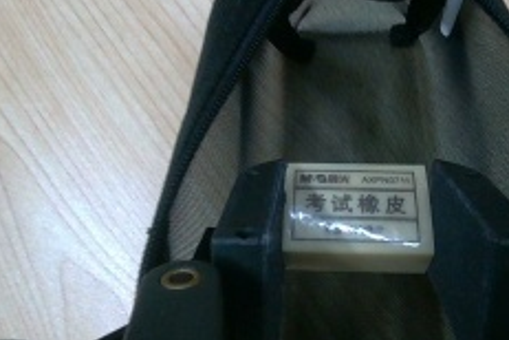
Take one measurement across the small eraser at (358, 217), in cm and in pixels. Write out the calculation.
True size ≈ 2.2 cm
Opposite edges: (358, 164), (358, 270)
Size in the image = 270 − 164 = 106 px
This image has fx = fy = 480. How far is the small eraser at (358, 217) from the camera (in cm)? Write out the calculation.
Distance from the camera = focal length × true size / size in the image = 480 × 2.2 / 106 = 10.0 cm
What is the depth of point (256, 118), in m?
0.180
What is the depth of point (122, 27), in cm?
19.7
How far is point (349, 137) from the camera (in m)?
0.176
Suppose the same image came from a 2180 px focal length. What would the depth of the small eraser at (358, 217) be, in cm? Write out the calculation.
Distance from the camera = focal length × true size / size in the image = 2180 × 2.2 / 106 = 45.2 cm
